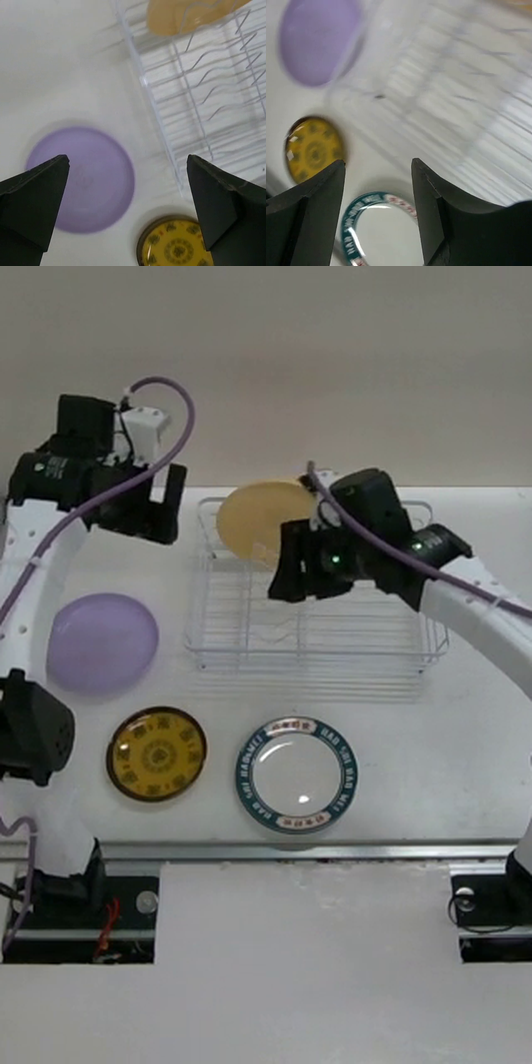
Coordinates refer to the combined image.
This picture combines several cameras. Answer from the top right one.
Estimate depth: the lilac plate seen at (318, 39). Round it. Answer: It's roughly 42 cm from the lens.
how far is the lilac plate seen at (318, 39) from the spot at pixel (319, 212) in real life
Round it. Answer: Estimated: 42 cm.
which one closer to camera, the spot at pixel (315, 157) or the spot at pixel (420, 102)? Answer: It looks like the spot at pixel (420, 102) is nearer.
